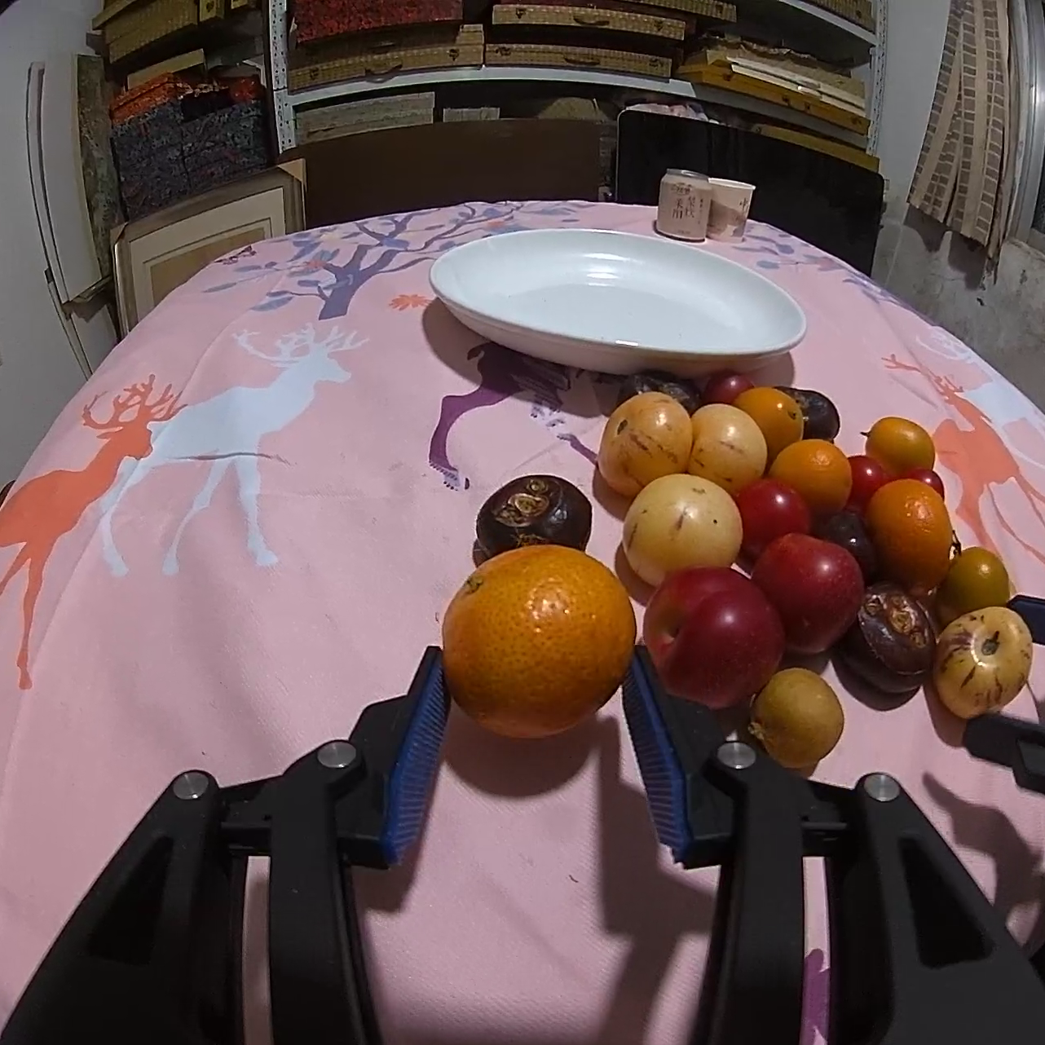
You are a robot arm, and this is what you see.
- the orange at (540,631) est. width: 42 millimetres
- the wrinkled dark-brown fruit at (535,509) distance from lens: 166 millimetres
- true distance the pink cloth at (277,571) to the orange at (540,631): 116 millimetres
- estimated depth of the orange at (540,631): 99 millimetres
